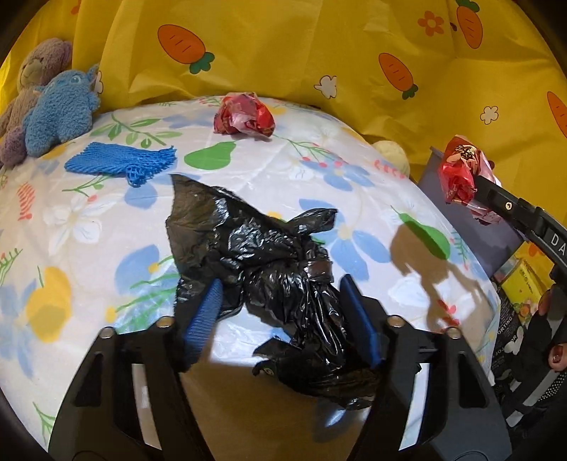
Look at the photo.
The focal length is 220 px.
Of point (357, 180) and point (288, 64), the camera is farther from point (288, 64).
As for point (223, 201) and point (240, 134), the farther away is point (240, 134).
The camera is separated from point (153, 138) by 265mm.
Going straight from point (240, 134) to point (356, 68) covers 378mm.
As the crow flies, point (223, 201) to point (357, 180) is 211mm.
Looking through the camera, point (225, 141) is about 288mm away.
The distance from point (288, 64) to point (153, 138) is 307mm.
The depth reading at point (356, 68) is 417mm.
